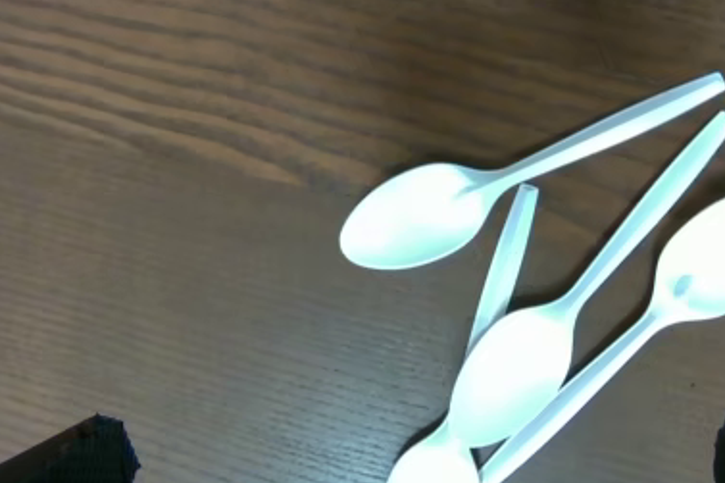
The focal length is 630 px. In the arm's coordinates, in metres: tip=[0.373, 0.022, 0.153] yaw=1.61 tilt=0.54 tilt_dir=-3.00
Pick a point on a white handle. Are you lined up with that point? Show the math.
White handle: pixel (649, 114)
Where the gripper would land: (434, 345)
Offset right in the picture ≈ 0.087 m
Offset up in the picture ≈ 0.095 m
Picture right, in the arm's axes = (cos(yaw), sin(yaw)) = (cos(1.61), sin(1.61)) = (-0.039, 0.999)
Picture up, in the arm's axes = (-sin(yaw), cos(yaw)) = (-0.999, -0.039)
Move = offset right · picture right + offset up · picture up = 0.087 · (-0.039, 0.999) + 0.095 · (-0.999, -0.039) = (-0.098, 0.083) m
Goal = tip + move = (0.373, 0.022) + (-0.098, 0.083) = (0.275, 0.105) m
Length of the move = √((-0.098)² + 0.083²) = 0.128 m
Lined up (within 0.02 m)? 0.128 ≥ 0.02, so no
